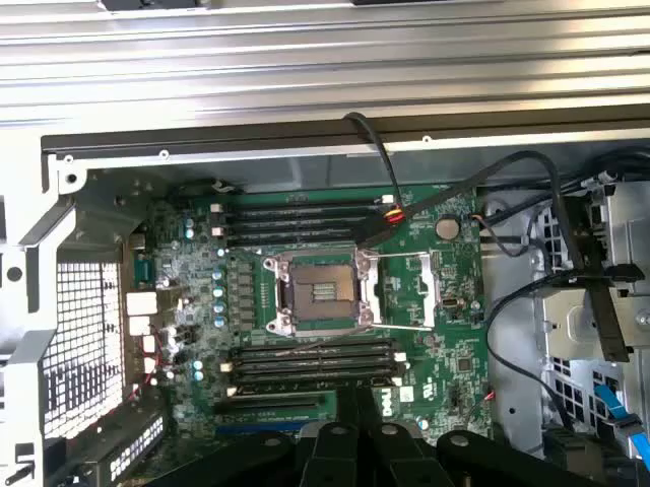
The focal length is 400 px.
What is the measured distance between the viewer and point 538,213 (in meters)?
0.37

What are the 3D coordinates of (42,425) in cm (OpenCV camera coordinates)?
(-14.7, 9.2, 20.5)

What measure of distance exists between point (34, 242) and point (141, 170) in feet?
0.25

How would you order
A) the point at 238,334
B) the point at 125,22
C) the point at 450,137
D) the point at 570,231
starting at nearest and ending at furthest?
the point at 450,137, the point at 570,231, the point at 238,334, the point at 125,22

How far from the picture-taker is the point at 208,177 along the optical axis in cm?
30.5

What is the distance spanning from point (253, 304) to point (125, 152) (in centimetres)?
18.2

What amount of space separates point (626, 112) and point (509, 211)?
6.38 inches

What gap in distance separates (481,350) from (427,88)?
9.99 inches

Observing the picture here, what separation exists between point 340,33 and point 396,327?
285 millimetres

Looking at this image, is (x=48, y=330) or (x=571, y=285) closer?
(x=48, y=330)

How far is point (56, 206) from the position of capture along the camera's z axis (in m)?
0.21

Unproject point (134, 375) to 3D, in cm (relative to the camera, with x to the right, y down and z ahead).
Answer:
(-15.8, 10.6, 33.0)

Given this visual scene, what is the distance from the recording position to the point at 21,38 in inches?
15.13

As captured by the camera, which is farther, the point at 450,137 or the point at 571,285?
the point at 571,285

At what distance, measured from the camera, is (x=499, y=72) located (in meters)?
0.39

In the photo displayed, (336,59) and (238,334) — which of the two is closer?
(238,334)

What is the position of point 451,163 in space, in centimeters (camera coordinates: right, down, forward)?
(8.2, -5.5, 25.8)

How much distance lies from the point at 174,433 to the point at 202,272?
0.14m

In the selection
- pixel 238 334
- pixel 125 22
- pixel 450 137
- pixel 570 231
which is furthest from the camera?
pixel 125 22

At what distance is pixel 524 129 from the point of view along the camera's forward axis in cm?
21.2

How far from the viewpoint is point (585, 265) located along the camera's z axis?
0.920ft

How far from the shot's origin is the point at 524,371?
364 mm

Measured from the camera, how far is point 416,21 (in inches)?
15.43
